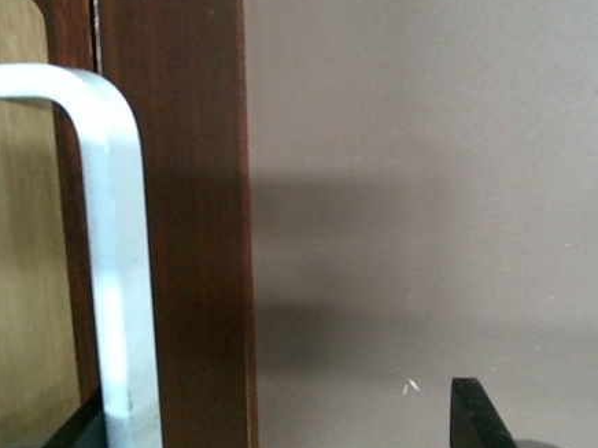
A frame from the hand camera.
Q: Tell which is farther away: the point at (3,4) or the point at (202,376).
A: the point at (202,376)
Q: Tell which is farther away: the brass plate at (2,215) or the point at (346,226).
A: the point at (346,226)
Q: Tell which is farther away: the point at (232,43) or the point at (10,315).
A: the point at (232,43)
